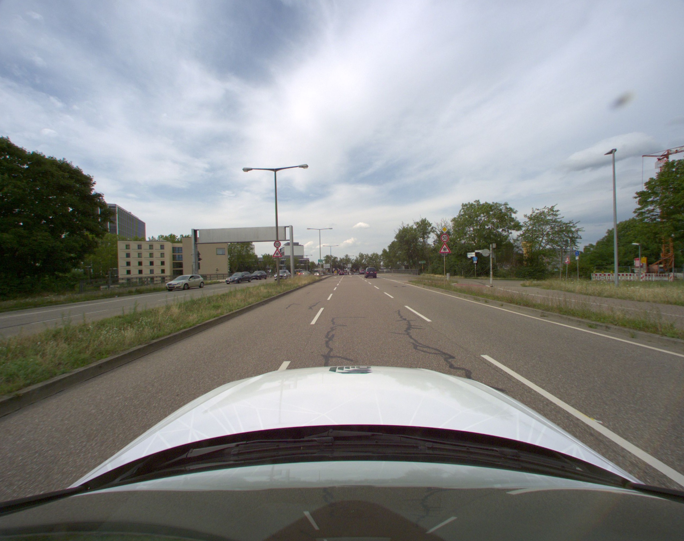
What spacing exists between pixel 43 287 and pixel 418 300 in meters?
28.6

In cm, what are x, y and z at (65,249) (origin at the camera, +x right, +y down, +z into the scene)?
(-2251, -155, 2051)

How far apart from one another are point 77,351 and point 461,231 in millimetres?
36233

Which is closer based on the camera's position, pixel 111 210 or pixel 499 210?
pixel 111 210

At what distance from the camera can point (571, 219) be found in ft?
102

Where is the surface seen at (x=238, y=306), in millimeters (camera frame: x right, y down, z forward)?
(-4189, 1438, 9917)

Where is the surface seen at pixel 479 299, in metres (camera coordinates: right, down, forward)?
(6.20, 1.41, 11.95)

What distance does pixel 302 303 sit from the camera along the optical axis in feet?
38.9

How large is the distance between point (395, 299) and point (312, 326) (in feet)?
20.6

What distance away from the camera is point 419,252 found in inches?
1863

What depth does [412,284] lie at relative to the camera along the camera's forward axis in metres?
24.0

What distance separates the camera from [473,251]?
116 ft

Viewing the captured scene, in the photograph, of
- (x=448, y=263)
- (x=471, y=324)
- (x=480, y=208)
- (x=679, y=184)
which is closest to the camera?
(x=471, y=324)

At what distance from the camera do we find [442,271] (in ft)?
127

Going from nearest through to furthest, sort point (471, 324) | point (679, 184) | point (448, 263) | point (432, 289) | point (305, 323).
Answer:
point (471, 324)
point (305, 323)
point (432, 289)
point (679, 184)
point (448, 263)

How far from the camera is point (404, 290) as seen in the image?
1742 centimetres

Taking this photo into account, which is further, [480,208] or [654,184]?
[480,208]

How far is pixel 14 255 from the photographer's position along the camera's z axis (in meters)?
20.8

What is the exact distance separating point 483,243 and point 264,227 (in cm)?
2780

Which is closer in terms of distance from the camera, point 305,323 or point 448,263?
point 305,323

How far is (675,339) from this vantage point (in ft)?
15.9

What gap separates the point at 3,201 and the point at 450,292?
31980 mm

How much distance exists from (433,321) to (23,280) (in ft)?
96.3
